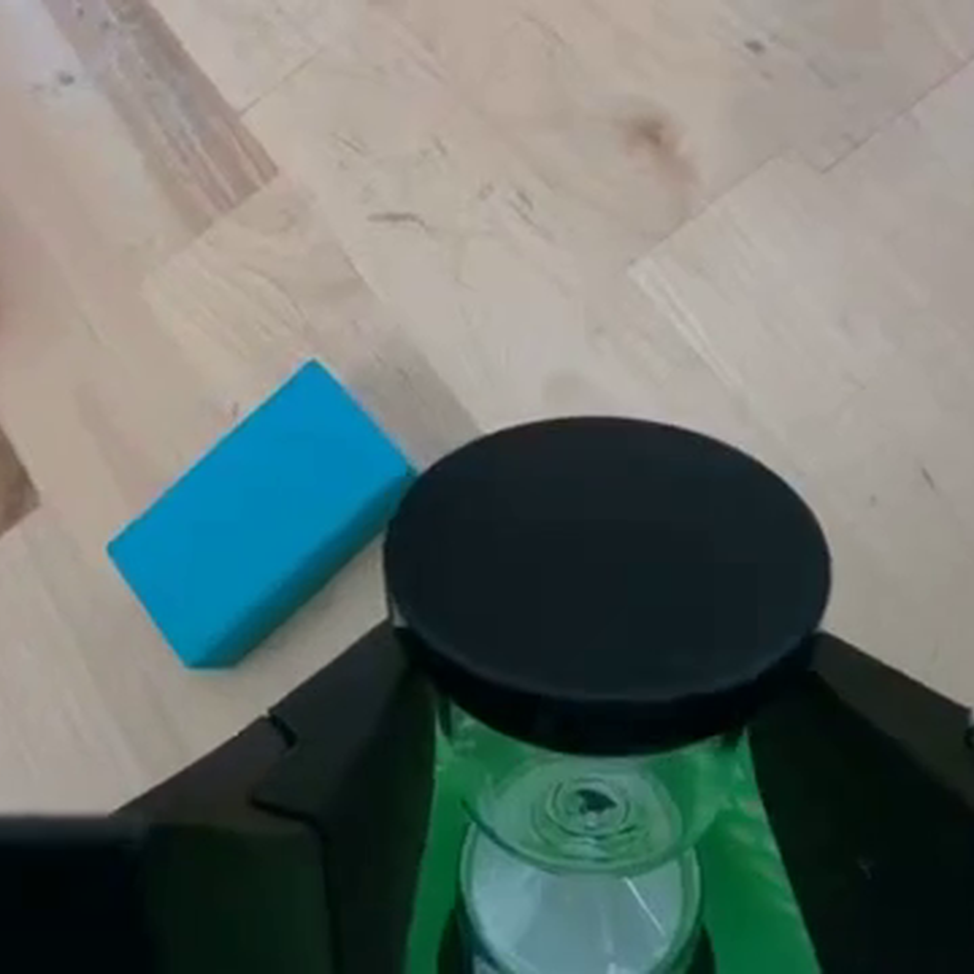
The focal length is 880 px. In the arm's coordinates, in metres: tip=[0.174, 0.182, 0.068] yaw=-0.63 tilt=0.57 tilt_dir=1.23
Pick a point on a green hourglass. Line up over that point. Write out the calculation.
Green hourglass: at (599, 810)
Going straight down, the gripper lands at: (585, 639)
Offset right in the picture ≈ 0.002 m
Offset up in the picture ≈ -0.017 m
Picture right, in the arm's axes = (cos(yaw), sin(yaw)) = (cos(-0.63), sin(-0.63)) = (0.808, -0.589)
Picture up, in the arm's axes = (-sin(yaw), cos(yaw)) = (0.589, 0.808)
Move = offset right * picture right + offset up * picture up = 0.002 * (0.808, -0.589) + (-0.017) * (0.589, 0.808) = (-0.008, -0.015) m
New position = tip + move = (0.174, 0.182) + (-0.008, -0.015) = (0.166, 0.167) m
Distance to move = sqrt((-0.008)^2 + (-0.015)^2) = 0.017 m
Lined up already (within 0.02 m)? 0.017 < 0.02, so yes
